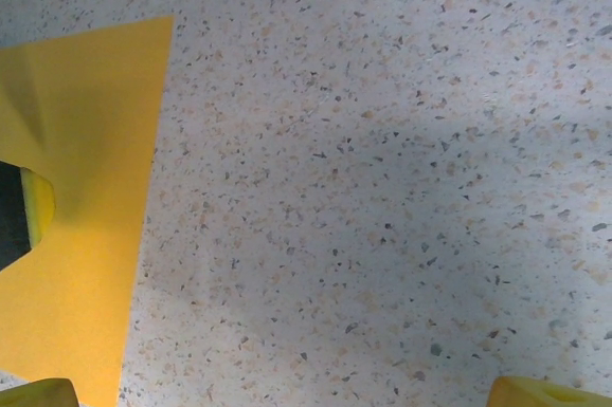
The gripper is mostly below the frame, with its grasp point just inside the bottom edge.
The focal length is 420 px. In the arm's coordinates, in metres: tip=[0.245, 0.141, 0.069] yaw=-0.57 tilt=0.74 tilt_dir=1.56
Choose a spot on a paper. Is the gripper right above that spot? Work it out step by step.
Paper: pixel (65, 108)
Where the gripper would land: (354, 364)
Offset right in the picture ≈ -0.159 m
Offset up in the picture ≈ 0.132 m
Picture right, in the arm's axes = (cos(yaw), sin(yaw)) = (cos(-0.57), sin(-0.57)) = (0.842, -0.540)
Picture up, in the arm's axes = (-sin(yaw), cos(yaw)) = (0.540, 0.842)
Move = offset right * picture right + offset up * picture up = -0.159 * (0.842, -0.540) + 0.132 * (0.540, 0.842) = (-0.063, 0.197) m
Goal = tip + move = (0.245, 0.141) + (-0.063, 0.197) = (0.182, 0.338) m
Distance to move = sqrt((-0.063)^2 + 0.197^2) = 0.207 m
Lined up (within 0.02 m)? 0.207 >= 0.02, so no
